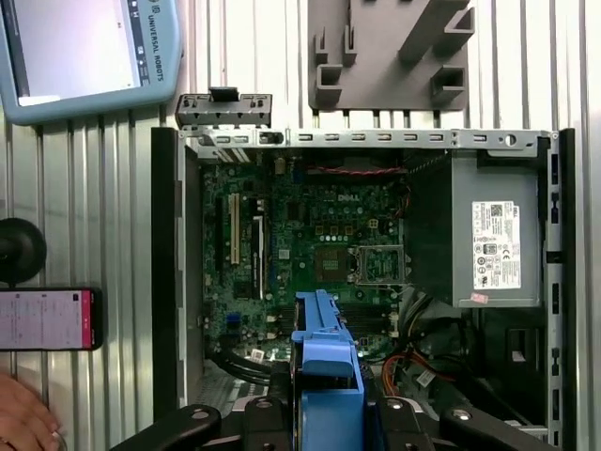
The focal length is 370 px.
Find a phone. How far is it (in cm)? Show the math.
Location: (49, 318)
Endpoints: (51, 288), (51, 349)
Size in the image = 349 − 288 = 61 px
Physical size ≈ 7.7 cm
Distance = focal length × physical size / size in the image = 370 × 7.7 / 61 = 46.7 cm
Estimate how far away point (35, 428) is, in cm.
44.5
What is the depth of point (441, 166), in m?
0.35
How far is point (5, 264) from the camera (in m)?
0.46
